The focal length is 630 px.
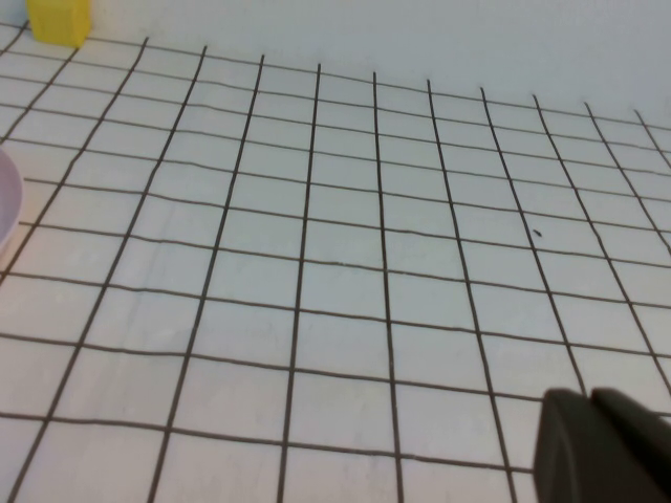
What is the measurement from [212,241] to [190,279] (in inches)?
1.38

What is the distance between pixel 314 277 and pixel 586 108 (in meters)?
0.40

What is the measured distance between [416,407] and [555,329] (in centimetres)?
11.5

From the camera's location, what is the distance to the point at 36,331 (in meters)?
0.33

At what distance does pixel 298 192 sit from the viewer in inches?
17.51

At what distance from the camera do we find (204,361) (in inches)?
13.00

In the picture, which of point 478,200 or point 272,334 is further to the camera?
point 478,200

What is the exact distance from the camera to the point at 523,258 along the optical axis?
43.5 cm

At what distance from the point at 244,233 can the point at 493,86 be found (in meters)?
0.33

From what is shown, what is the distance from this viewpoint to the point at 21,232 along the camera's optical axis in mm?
374

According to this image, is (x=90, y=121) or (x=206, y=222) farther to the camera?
(x=90, y=121)

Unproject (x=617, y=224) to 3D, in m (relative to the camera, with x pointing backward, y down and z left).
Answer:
(-0.489, -0.026, -0.222)

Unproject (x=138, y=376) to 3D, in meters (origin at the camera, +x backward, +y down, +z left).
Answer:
(-0.318, 0.059, 0.094)

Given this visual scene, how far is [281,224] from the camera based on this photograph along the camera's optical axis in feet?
1.37

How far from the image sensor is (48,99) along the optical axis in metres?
0.48

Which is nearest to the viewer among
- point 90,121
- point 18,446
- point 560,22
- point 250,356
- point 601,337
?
point 18,446

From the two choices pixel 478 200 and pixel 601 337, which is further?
pixel 478 200

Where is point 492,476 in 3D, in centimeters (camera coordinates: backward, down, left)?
(-31.4, 10.7, -8.1)

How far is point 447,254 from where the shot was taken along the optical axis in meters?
0.42

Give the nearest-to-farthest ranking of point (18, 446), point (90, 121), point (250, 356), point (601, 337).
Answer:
point (18, 446)
point (250, 356)
point (601, 337)
point (90, 121)

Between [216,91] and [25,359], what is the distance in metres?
0.29

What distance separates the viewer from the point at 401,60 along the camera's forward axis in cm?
59.2

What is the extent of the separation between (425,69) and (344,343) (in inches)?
13.50
